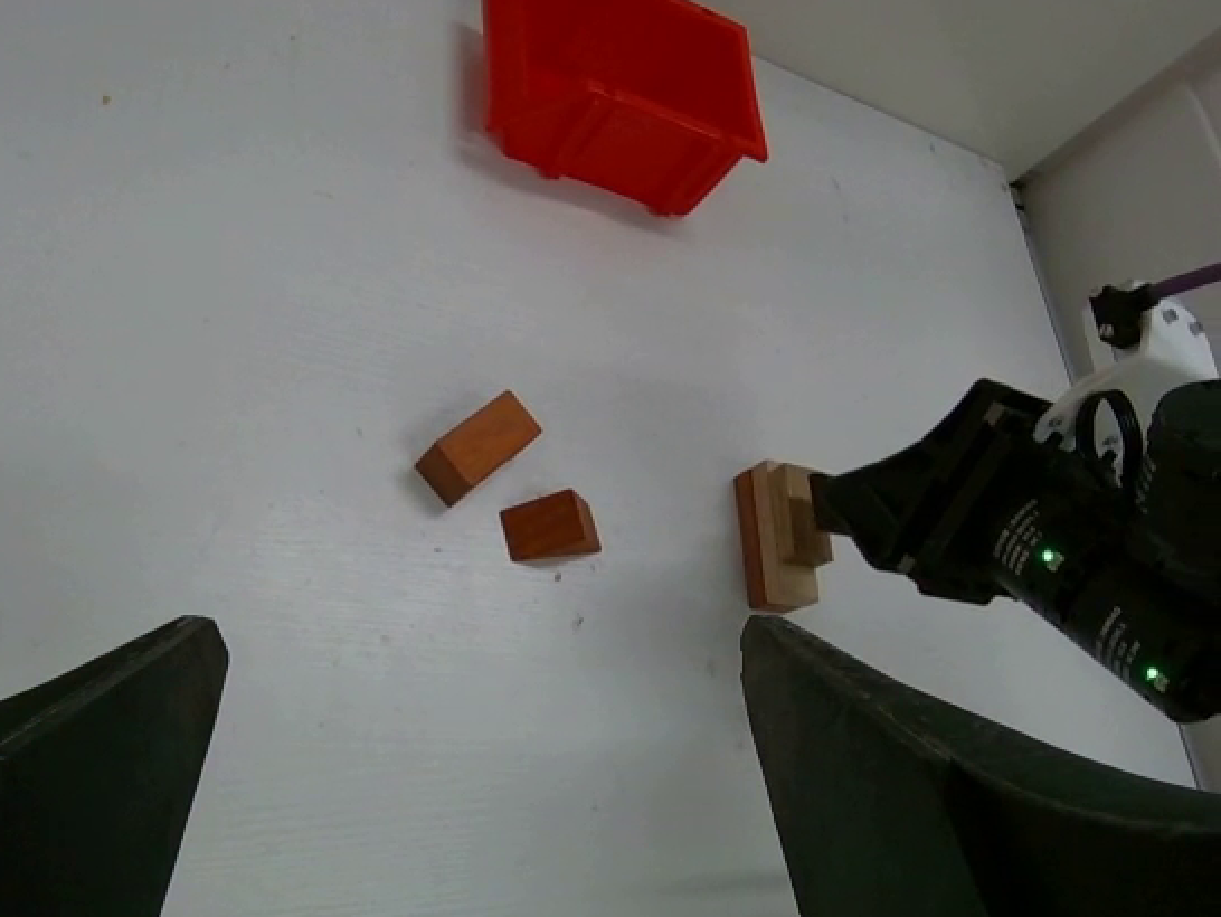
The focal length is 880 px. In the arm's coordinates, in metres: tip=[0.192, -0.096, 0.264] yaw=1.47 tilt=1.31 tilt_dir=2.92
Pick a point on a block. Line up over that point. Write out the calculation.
Block: pixel (502, 426)
Where the gripper would land: (236, 794)
Error right in the image ≈ 0.108 m
Error up in the image ≈ 0.187 m
Image right, in the arm's axes = (cos(yaw), sin(yaw)) = (cos(1.47), sin(1.47)) = (0.101, 0.995)
Image up, in the arm's axes = (-sin(yaw), cos(yaw)) = (-0.995, 0.101)
Move = error right × image right + error up × image up = 0.108 × (0.101, 0.995) + 0.187 × (-0.995, 0.101) = (-0.175, 0.126) m
New position = tip + move = (0.192, -0.096) + (-0.175, 0.126) = (0.017, 0.030) m
Distance to move = √((-0.175)² + 0.126²) = 0.216 m
Lined up to begin with (within 0.02 m)? 0.216 ≥ 0.02, so no
